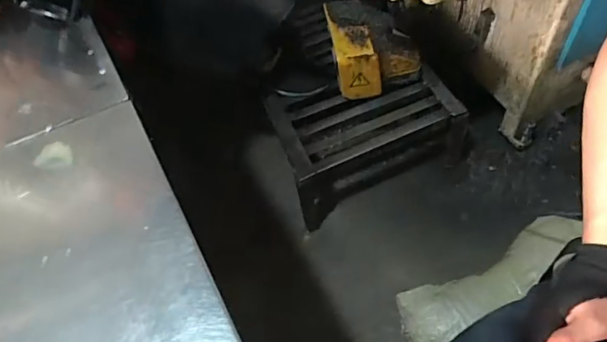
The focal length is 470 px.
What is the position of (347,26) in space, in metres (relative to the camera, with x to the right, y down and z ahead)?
(0.111, -0.363, 1.136)

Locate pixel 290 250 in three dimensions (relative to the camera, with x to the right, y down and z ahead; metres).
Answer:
(-0.032, 0.222, 1.346)

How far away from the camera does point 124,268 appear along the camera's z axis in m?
0.496

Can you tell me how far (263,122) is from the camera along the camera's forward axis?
123.3cm

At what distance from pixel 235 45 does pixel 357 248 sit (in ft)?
1.846

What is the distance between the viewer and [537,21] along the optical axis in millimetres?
1027

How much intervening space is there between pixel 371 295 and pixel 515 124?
0.640m

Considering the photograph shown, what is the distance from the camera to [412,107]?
3.825 feet

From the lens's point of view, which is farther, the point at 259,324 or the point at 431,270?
the point at 259,324

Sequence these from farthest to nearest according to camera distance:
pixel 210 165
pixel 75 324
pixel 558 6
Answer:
pixel 210 165 → pixel 558 6 → pixel 75 324

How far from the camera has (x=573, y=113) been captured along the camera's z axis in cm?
133.0

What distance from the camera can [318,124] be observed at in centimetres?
116.6

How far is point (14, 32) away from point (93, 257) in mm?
415

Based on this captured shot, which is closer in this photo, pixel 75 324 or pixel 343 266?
pixel 75 324

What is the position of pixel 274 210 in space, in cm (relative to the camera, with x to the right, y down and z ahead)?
(-7.6, 10.9, 133.1)

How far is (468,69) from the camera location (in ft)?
4.264

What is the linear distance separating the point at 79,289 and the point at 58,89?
392mm

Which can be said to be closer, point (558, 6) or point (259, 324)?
point (558, 6)

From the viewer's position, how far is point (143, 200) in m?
0.538

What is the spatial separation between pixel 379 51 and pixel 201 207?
620 millimetres

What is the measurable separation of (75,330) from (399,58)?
893 mm

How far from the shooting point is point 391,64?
112.1cm

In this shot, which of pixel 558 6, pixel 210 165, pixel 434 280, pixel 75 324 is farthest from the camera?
pixel 210 165
